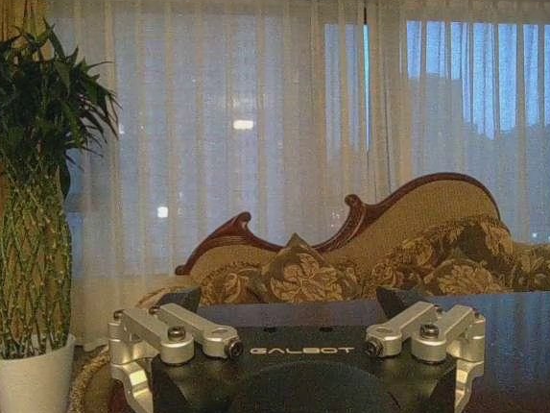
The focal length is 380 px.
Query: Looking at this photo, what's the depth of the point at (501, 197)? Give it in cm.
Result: 269.5
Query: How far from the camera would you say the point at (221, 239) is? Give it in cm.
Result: 187.4
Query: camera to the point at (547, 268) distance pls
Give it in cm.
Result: 156.1
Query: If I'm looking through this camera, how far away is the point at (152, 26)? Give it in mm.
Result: 2402
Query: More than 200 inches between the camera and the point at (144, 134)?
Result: no
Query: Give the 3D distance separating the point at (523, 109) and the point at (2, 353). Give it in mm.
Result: 3428
